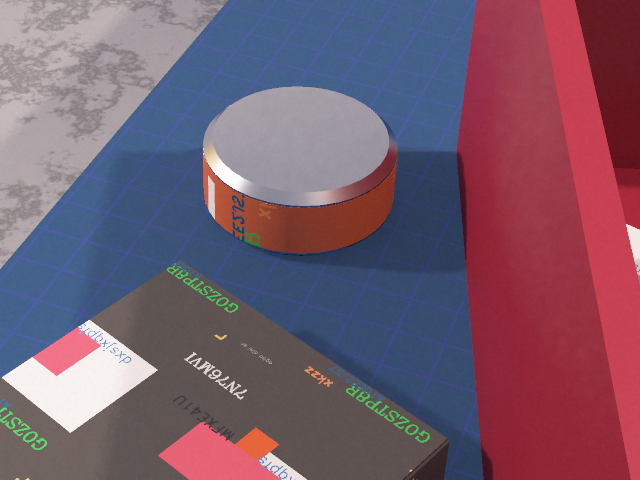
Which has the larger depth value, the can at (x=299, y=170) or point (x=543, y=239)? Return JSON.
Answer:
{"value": "can at (x=299, y=170)"}
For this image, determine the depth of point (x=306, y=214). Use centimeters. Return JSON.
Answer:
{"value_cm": 54.7}
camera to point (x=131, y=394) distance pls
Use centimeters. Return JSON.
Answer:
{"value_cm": 46.3}
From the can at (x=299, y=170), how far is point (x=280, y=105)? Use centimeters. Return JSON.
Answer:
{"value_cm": 4.8}
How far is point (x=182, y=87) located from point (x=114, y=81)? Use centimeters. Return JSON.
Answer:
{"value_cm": 119.8}
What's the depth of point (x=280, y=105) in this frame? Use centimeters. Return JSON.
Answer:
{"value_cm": 59.0}
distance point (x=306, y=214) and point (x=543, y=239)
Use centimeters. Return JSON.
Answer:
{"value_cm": 18.3}
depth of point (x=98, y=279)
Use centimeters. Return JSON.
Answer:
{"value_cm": 55.1}
